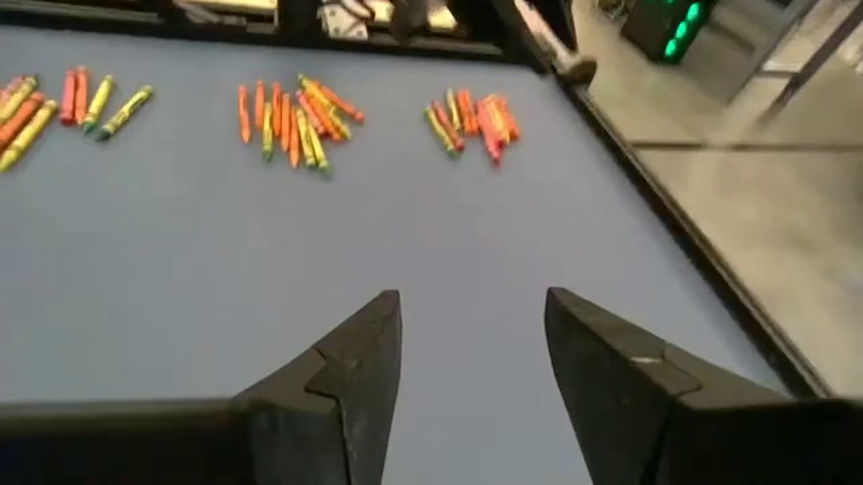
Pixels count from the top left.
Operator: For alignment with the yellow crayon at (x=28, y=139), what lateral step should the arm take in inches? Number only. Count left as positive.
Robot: 13.7
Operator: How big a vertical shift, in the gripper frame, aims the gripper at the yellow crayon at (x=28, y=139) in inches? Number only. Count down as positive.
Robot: -0.2
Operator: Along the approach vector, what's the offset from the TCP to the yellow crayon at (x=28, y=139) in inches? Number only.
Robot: 10.9
